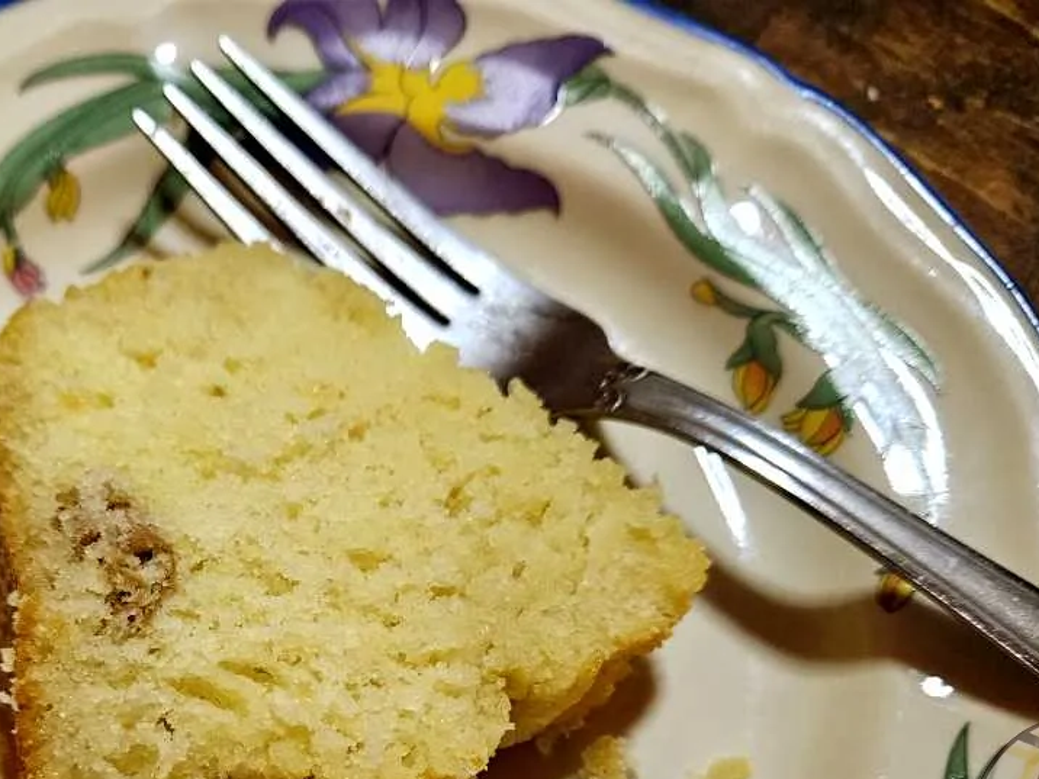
(1) Estimate depth: the spot at (420, 392).
Solution: roughly 0.190 m
(2) From this vantage point, how far off is the spot at (383, 473)?
Solution: roughly 0.185 m
(3) What distance is there between the fork tine at pixel (337, 200) and the spot at (109, 132)?
Solution: roughly 0.030 m
(4) How far back from the lens is the fork tine at pixel (337, 200)?
Solution: roughly 0.210 m
(5) The spot at (829, 316) — depth?
Solution: roughly 0.202 m
(6) What is the distance between the camera and the spot at (109, 132)?
Solution: roughly 0.215 m
